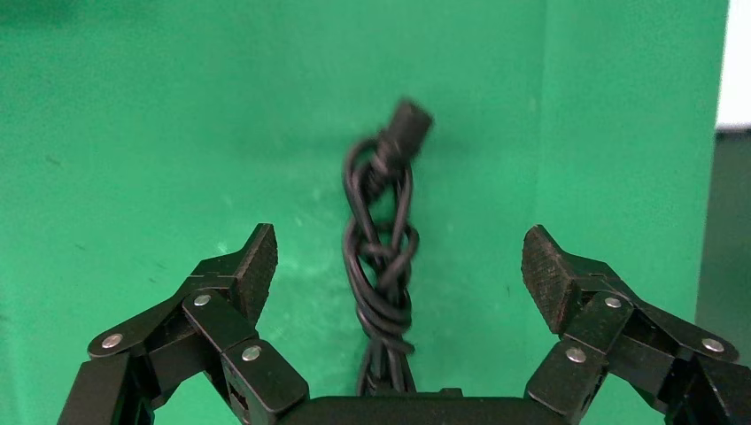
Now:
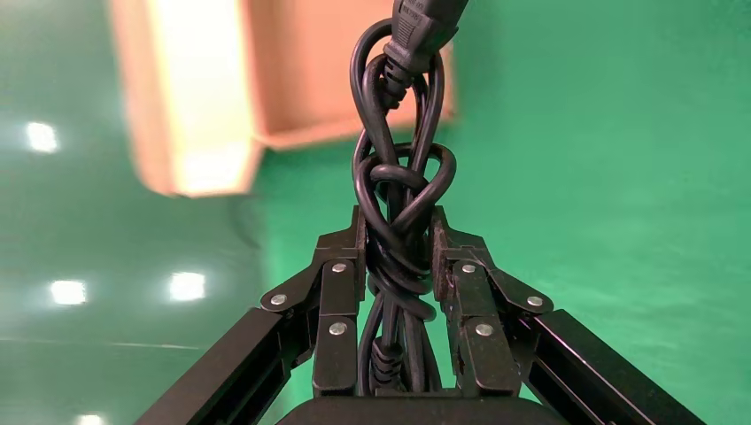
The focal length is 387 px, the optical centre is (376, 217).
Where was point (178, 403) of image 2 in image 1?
on the gripper
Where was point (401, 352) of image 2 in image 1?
moved
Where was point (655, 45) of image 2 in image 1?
out of view
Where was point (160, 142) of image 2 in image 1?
out of view
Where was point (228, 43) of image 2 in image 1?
out of view
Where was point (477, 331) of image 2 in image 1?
on the gripper
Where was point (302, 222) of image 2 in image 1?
out of view
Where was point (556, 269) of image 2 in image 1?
[214, 221]
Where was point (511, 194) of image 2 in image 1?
[145, 101]
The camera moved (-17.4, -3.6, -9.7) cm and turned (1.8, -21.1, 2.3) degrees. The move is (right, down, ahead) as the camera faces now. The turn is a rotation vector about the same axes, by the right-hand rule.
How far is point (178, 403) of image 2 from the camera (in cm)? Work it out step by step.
In image 1: it moves with the camera, so can't triangulate
Estimated depth ~ 8.1 cm
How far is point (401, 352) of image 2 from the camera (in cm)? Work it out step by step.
In image 1: it moved, so can't triangulate
Estimated depth ~ 16.4 cm
